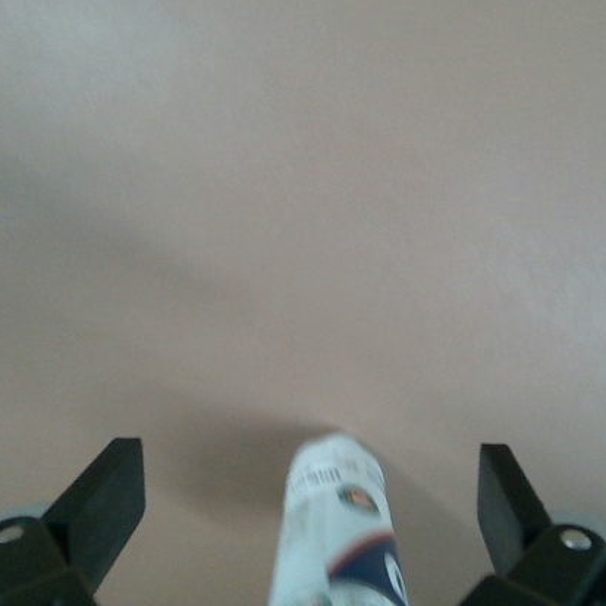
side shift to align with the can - 0.4 cm to the right
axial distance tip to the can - 11.7 cm
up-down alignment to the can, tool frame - 10.1 cm down
